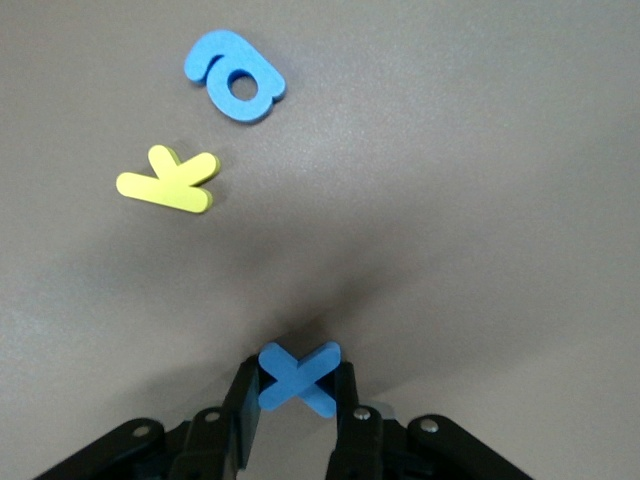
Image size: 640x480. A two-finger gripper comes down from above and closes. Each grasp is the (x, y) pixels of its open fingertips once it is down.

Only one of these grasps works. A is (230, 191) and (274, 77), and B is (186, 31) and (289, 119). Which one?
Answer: B

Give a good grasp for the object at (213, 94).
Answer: [[192, 126], [280, 30]]

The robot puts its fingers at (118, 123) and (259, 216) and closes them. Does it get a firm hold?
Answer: Yes

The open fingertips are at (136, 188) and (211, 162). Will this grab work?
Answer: No

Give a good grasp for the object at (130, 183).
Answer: [[161, 233], [184, 114]]

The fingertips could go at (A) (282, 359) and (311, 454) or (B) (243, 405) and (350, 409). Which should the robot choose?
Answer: B

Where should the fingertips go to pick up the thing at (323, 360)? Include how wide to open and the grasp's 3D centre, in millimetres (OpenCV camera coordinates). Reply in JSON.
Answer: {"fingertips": [[234, 377], [366, 376]], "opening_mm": 53, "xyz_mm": [-8, 54, 153]}

